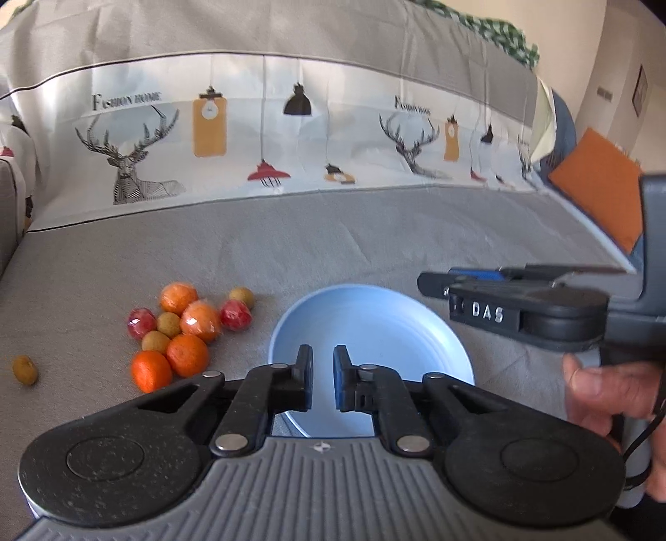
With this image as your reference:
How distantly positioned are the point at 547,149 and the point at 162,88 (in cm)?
134.3

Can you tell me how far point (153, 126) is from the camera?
0.436 m

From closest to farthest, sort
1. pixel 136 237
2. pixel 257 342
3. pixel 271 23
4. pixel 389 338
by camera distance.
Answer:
pixel 257 342
pixel 389 338
pixel 136 237
pixel 271 23

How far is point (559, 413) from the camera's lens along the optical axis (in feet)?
0.905

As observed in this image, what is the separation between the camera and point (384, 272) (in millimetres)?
409

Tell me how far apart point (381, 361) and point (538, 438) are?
0.255m

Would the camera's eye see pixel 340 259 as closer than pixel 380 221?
Yes

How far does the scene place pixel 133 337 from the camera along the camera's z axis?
9.89 inches

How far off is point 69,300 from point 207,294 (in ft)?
0.569

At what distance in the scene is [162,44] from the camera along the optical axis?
360 mm

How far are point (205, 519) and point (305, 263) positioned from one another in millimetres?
361

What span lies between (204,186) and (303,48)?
12.99 inches

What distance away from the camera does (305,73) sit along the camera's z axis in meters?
0.505

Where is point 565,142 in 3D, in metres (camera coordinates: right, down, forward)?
(1.127, -0.635, 1.019)

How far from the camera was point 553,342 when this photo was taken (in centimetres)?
10.9

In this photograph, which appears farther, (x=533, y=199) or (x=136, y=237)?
(x=533, y=199)

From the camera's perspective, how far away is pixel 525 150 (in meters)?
0.922

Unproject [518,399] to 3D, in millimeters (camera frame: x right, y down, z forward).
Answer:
(224, 142, 288)

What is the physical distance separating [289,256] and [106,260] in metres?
0.243

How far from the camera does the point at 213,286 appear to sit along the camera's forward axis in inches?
13.22

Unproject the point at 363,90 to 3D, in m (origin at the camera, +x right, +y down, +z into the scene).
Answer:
(0.081, -0.400, 0.573)

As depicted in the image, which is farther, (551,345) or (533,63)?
(533,63)

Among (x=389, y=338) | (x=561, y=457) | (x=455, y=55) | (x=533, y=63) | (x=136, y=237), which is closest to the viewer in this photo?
(x=561, y=457)
